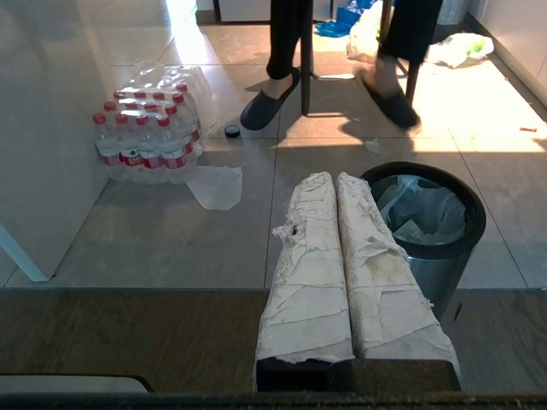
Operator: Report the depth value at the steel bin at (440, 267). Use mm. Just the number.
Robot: 513
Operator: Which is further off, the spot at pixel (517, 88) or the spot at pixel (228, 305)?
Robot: spot at pixel (517, 88)
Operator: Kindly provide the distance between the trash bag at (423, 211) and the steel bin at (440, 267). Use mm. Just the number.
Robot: 166
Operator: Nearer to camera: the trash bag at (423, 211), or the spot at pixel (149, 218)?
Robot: trash bag at (423, 211)
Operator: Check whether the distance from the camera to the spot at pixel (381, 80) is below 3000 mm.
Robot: yes
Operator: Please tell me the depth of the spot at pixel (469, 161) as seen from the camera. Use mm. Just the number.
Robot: 1159
